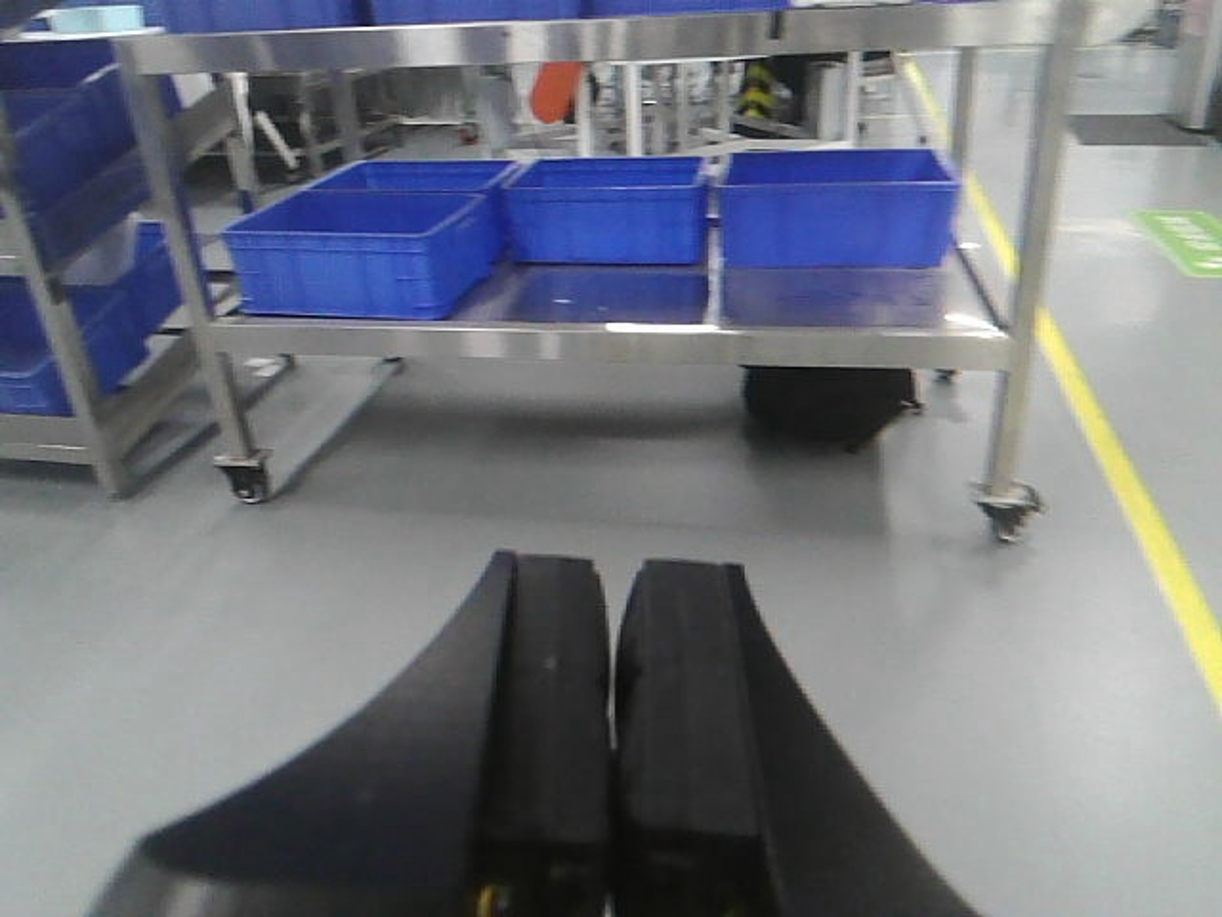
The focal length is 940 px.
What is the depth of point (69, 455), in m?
1.962
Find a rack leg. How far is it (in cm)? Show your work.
Pixel: (1007, 501)
Edge pixels: (1006, 541), (1051, 46)
Size in the image = √((1051 - 1006)² + (541 - 46)²) = 497 px
Actual size ≈ 81.4 cm
Depth = focal length × actual size / size in the image = 940 × 81.4 / 497 = 154.0 cm
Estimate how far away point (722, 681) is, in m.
0.094
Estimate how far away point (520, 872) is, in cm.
7.5
